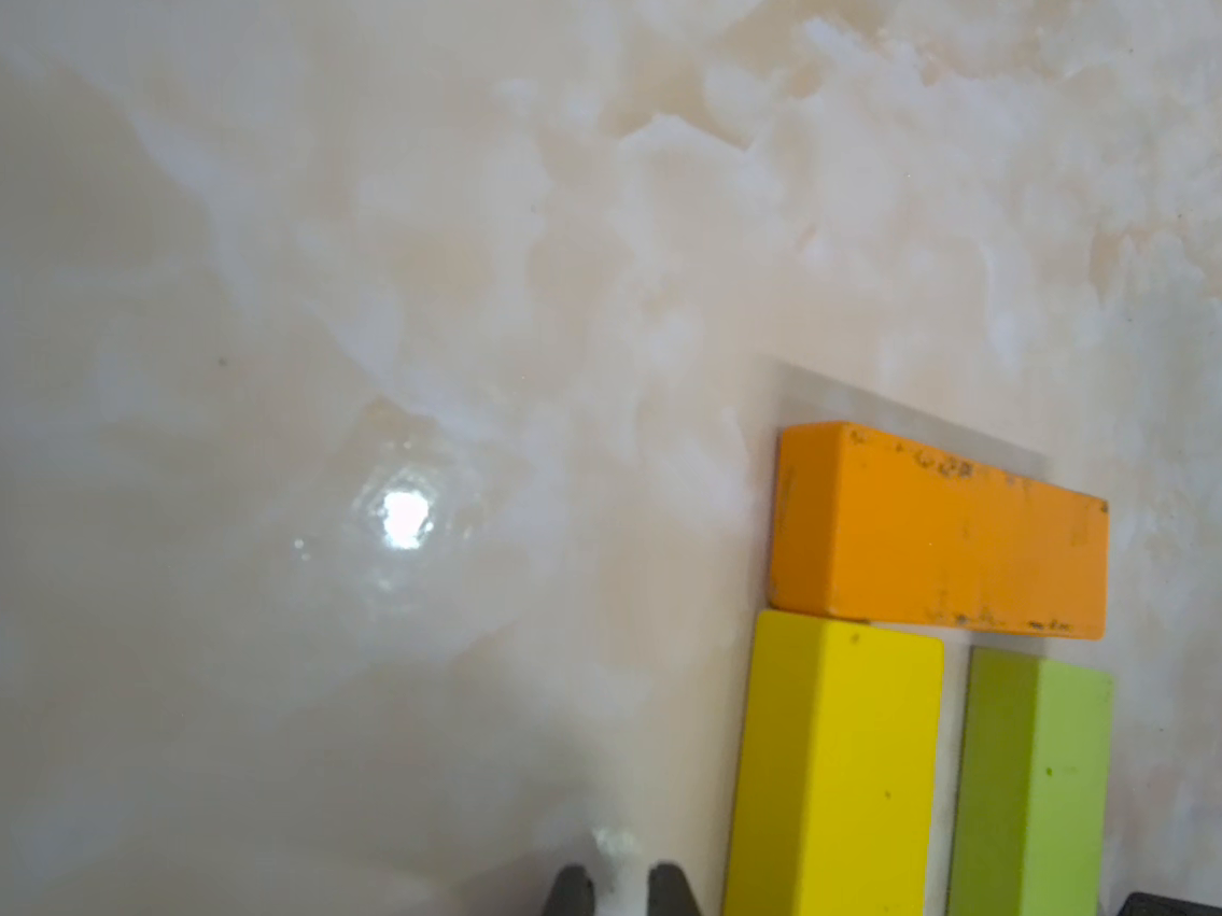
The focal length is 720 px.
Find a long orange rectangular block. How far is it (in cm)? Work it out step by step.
Pixel: (910, 536)
Edges: (934, 624), (949, 454)
Span in pixels = √((949 − 934)² + (624 − 454)²) = 171 px
True span ≈ 2.7 cm
Depth = focal length × true span ÷ span in pixels = 720 × 2.7 ÷ 171 = 11.4 cm
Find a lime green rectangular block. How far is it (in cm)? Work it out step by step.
Pixel: (1039, 707)
Edges: (954, 825), (1101, 836)
Span in pixels = √((1101 − 954)² + (836 − 825)²) = 147 px
True span ≈ 3.0 cm
Depth = focal length × true span ÷ span in pixels = 720 × 3.0 ÷ 147 = 14.7 cm
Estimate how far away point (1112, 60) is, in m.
0.19
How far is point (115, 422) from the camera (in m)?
0.07
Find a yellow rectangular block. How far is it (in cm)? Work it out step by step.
Pixel: (845, 685)
Edges: (730, 843), (925, 862)
Span in pixels = √((925 − 730)² + (862 − 843)²) = 196 px
True span ≈ 3.2 cm
Depth = focal length × true span ÷ span in pixels = 720 × 3.2 ÷ 196 = 11.8 cm
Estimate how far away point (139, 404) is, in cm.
7.3
